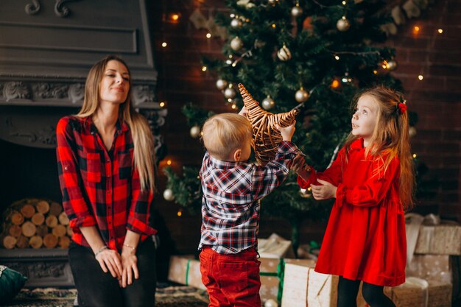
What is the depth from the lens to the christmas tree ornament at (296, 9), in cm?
317.0
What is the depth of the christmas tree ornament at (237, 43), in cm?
320.5
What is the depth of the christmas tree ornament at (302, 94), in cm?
305.3
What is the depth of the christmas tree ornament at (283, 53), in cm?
305.9
